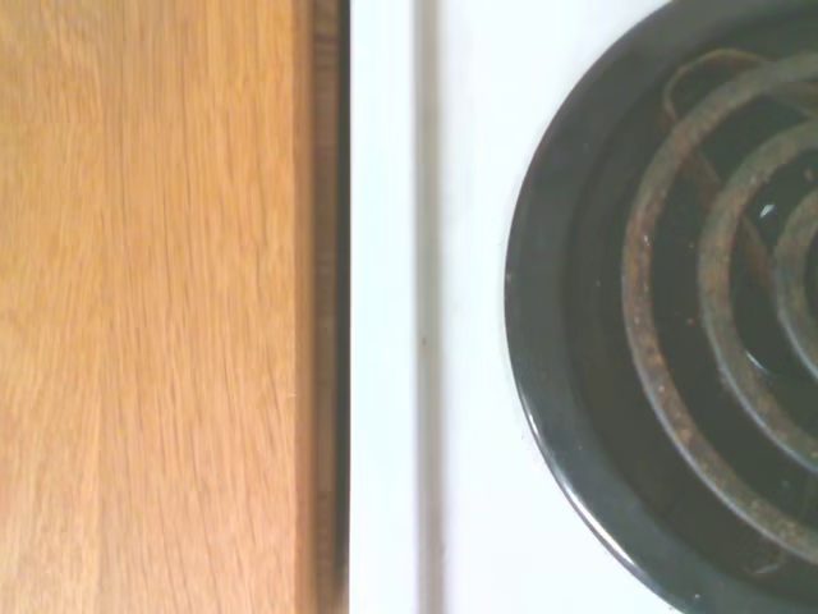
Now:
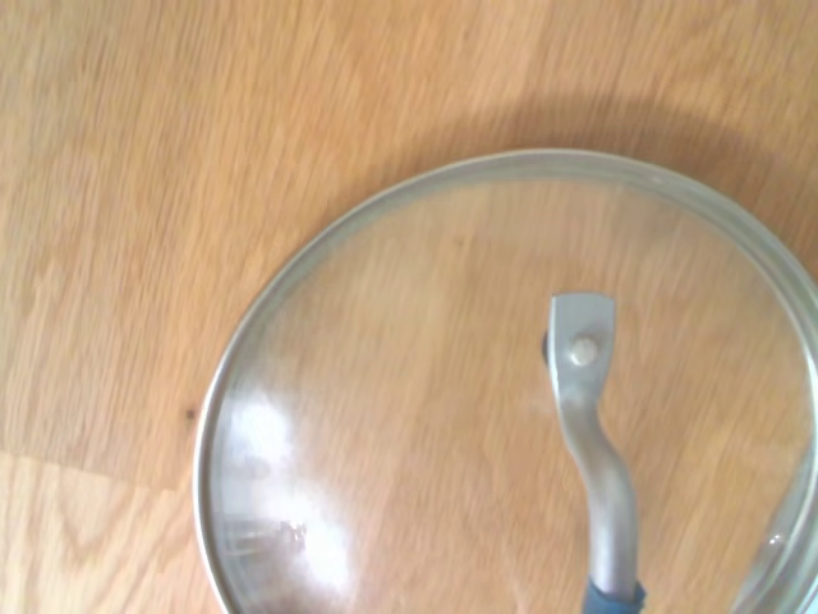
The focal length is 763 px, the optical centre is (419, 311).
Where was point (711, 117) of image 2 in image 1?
out of view
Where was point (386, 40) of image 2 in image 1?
out of view
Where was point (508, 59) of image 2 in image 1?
out of view
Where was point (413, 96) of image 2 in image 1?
out of view
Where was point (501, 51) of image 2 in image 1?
out of view
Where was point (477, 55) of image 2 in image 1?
out of view
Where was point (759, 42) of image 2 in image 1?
out of view
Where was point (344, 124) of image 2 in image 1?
out of view
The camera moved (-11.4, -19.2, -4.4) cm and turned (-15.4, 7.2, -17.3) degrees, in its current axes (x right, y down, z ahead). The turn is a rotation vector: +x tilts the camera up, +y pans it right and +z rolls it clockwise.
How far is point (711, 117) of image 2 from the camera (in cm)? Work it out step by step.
Match in image 1: out of view, so can't triangulate
Depth: about 18.6 cm
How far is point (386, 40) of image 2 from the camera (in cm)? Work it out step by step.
Match in image 1: out of view, so can't triangulate
Depth: about 18.0 cm
